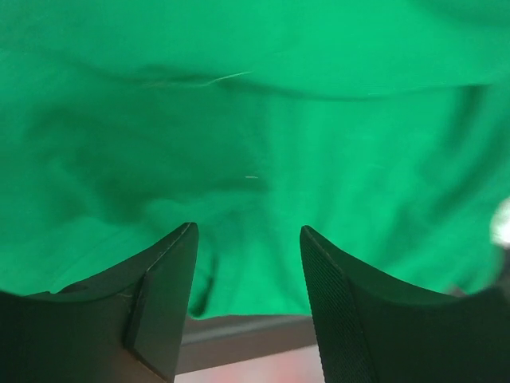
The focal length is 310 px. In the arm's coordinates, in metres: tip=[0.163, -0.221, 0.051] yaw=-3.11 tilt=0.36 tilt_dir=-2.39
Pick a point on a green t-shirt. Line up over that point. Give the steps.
Green t-shirt: pixel (253, 121)
Going straight down, the gripper lands at: (230, 191)
Offset right in the picture ~ 0.012 m
Offset up in the picture ~ 0.041 m
Picture right, in the arm's axes = (cos(yaw), sin(yaw)) = (cos(-3.11), sin(-3.11)) = (-1.000, -0.032)
Picture up, in the arm's axes = (-sin(yaw), cos(yaw)) = (0.032, -1.000)
Move = offset right * picture right + offset up * picture up = 0.012 * (-1.000, -0.032) + 0.041 * (0.032, -1.000) = (-0.011, -0.041) m
Goal = tip + move = (0.163, -0.221) + (-0.011, -0.041) = (0.152, -0.262) m
Length of the move = sqrt((-0.011)**2 + (-0.041)**2) = 0.042 m
Lined up to begin with (within 0.02 m)? 0.042 >= 0.02, so no
